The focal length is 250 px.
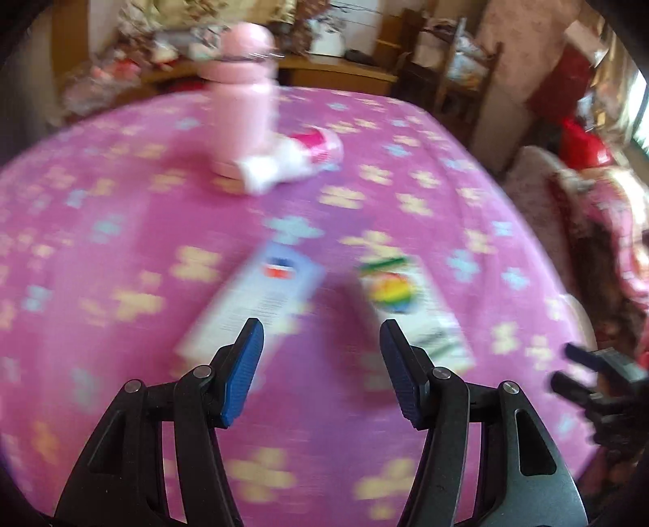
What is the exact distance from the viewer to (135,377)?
0.424 ft

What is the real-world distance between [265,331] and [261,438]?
0.237 feet

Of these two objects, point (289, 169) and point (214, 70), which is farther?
point (289, 169)

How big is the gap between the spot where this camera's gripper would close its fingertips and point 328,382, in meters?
0.053

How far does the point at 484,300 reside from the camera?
8.61 inches

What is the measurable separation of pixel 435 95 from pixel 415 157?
105.1 centimetres

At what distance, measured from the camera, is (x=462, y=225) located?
280mm

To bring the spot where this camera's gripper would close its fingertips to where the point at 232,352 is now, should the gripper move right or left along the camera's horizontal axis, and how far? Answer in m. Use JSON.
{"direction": "left", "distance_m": 0.034}

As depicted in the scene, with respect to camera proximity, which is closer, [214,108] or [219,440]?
[219,440]

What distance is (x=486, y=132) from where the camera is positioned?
46.22 inches

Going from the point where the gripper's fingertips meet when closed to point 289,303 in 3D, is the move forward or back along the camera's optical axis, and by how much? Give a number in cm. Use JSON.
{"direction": "forward", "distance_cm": 3.5}

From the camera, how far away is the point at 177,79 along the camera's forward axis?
82.6 centimetres

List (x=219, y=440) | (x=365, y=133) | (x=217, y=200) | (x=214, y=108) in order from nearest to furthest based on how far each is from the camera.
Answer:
1. (x=219, y=440)
2. (x=214, y=108)
3. (x=217, y=200)
4. (x=365, y=133)

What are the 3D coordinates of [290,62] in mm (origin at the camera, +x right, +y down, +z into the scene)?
(-149, -967, 899)

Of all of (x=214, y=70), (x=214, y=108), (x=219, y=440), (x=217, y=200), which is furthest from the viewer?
(x=217, y=200)

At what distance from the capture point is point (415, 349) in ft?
0.298

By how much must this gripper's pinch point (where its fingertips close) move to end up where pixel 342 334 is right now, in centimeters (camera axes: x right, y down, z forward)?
(1.6, 1.7, 4.8)

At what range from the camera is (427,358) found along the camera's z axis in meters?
0.084

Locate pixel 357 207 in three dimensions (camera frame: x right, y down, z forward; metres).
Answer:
(0.038, -0.061, 0.259)

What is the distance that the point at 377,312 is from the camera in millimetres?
160

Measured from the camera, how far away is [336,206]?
0.836 feet

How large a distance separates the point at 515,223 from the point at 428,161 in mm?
184

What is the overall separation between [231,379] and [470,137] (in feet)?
5.455

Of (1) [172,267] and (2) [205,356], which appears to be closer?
(2) [205,356]

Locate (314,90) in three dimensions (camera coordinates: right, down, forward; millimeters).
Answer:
(-16, -410, 484)

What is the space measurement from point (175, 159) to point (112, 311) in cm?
21.5

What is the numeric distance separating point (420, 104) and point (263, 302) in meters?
1.441
